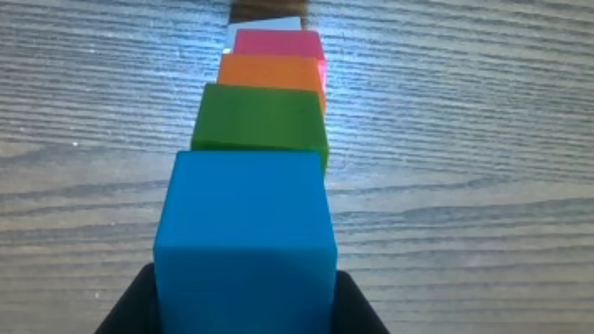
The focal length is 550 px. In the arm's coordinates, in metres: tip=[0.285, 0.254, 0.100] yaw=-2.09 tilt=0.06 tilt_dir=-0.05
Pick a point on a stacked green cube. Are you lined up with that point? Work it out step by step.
Stacked green cube: at (260, 121)
Where the gripper would land: (245, 297)
Offset right in the picture ≈ 0.001 m
Offset up in the picture ≈ 0.024 m
Picture right, in the arm's axes = (cos(yaw), sin(yaw)) = (cos(-2.09), sin(-2.09)) = (-0.496, -0.868)
Picture up, in the arm's axes = (-sin(yaw), cos(yaw)) = (0.868, -0.496)
Move = offset right · picture right + offset up · picture up = 0.001 · (-0.496, -0.868) + 0.024 · (0.868, -0.496) = (0.020, -0.013) m
Goal = tip + move = (0.285, 0.254) + (0.020, -0.013) = (0.305, 0.241) m
Distance to move = √(0.020² + (-0.013)²) = 0.024 m
Lined up (within 0.02 m)? 0.024 ≥ 0.02, so no
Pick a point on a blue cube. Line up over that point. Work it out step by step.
Blue cube: at (247, 247)
Where the gripper would land: (245, 297)
Offset right in the picture ≈ 0.000 m
Offset up in the picture ≈ 0.022 m
Picture right, in the arm's axes = (cos(yaw), sin(yaw)) = (cos(-2.09), sin(-2.09)) = (-0.496, -0.868)
Picture up, in the arm's axes = (-sin(yaw), cos(yaw)) = (0.868, -0.496)
Move = offset right · picture right + offset up · picture up = 0.000 · (-0.496, -0.868) + 0.022 · (0.868, -0.496) = (0.019, -0.011) m
Goal = tip + move = (0.285, 0.254) + (0.019, -0.011) = (0.304, 0.243) m
Distance to move = √(0.019² + (-0.011)²) = 0.022 m
Lined up already (within 0.02 m)? 0.022 ≥ 0.02, so no
